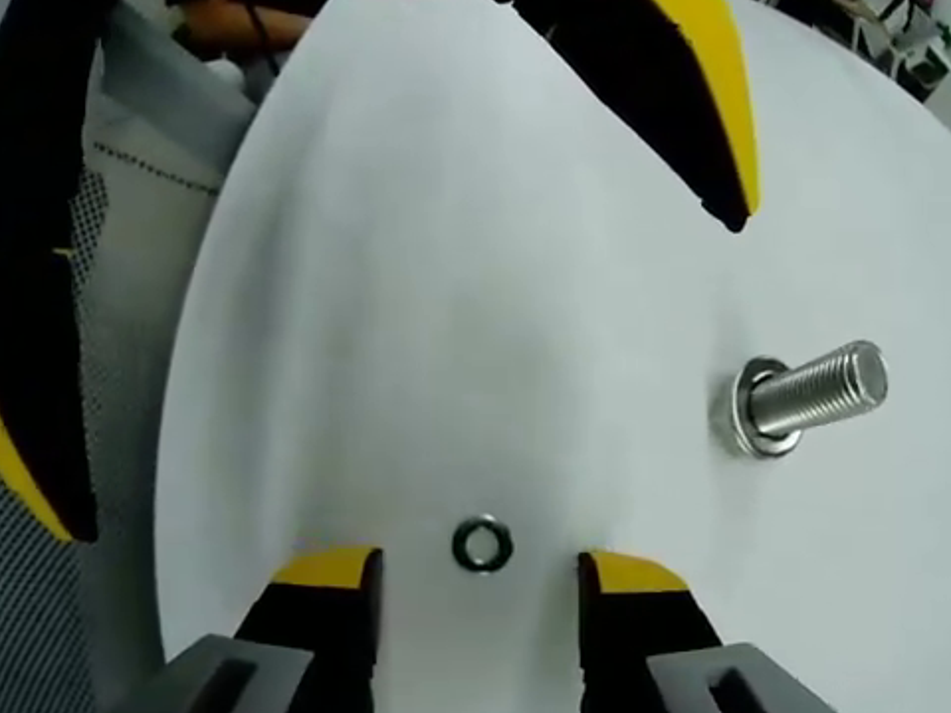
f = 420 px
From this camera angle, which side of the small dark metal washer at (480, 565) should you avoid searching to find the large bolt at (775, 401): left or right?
left
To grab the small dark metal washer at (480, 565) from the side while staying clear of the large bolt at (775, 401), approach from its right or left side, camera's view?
left
